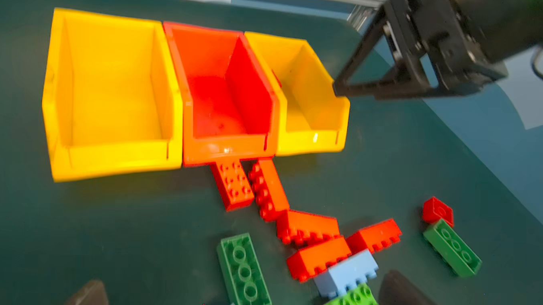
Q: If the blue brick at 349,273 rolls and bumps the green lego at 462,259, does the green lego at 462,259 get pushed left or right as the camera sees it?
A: Right
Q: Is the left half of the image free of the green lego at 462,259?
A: Yes
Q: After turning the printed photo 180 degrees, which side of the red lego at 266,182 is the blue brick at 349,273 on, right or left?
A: Left
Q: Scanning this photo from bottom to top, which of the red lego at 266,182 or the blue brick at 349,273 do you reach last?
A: The red lego
